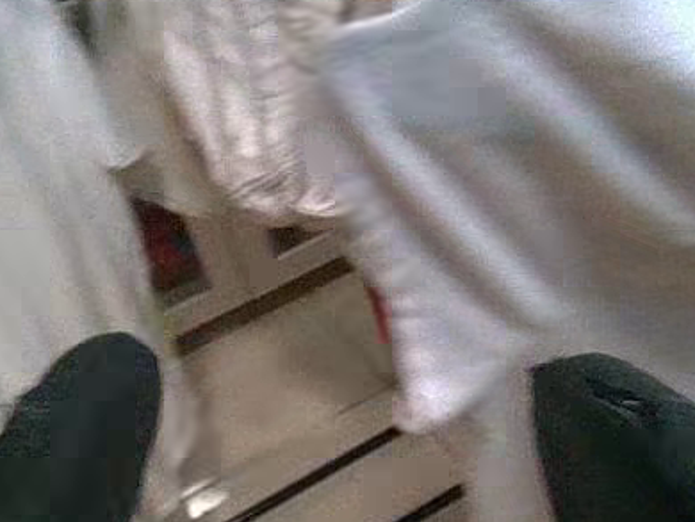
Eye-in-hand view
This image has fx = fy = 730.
Query: What's the depth of the surface at (626, 437) in this frame?
(A) 36 millimetres
(B) 53 millimetres
(C) 78 millimetres
Result: (C) 78 millimetres
Query: How much distance separates the camera from the surface at (97, 362)?
(A) 39 millimetres
(B) 59 millimetres
(C) 89 millimetres
(D) 26 millimetres
Result: (C) 89 millimetres
Query: How far away from the viewer does the surface at (4, 341) sit?
(A) 273 millimetres
(B) 1212 millimetres
(C) 575 millimetres
Result: (C) 575 millimetres
Query: How much extra distance from the camera does the surface at (95, 305) have compared with the surface at (647, 464)?
(A) 140 millimetres
(B) 292 millimetres
(C) 610 millimetres
(D) 67 millimetres
Result: (C) 610 millimetres
Query: Which is the far one, the surface at (38, 415) or the surface at (130, 34)?
(A) the surface at (130, 34)
(B) the surface at (38, 415)
Result: (A) the surface at (130, 34)
